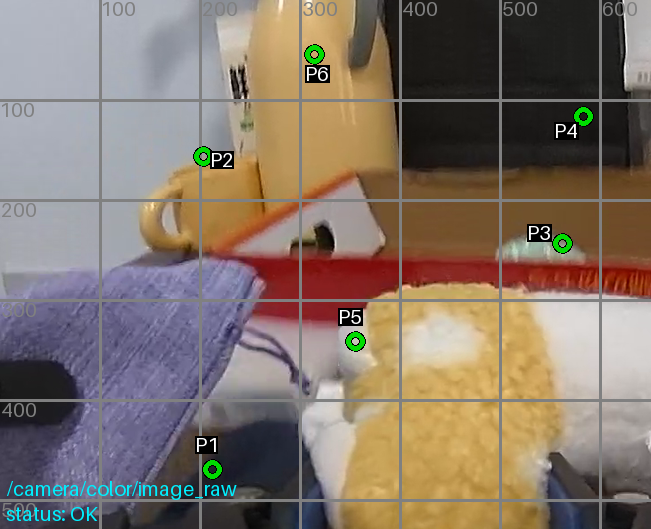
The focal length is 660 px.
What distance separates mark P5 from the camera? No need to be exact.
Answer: 16 cm.
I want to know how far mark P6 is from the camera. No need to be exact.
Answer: 58 cm.
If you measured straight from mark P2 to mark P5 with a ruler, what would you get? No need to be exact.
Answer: 88 cm.
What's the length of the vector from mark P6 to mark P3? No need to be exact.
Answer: 32 cm.
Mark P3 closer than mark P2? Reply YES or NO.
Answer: YES.
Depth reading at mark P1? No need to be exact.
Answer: 26 cm.
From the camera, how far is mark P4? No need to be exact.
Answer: 62 cm.
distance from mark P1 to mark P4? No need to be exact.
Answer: 52 cm.
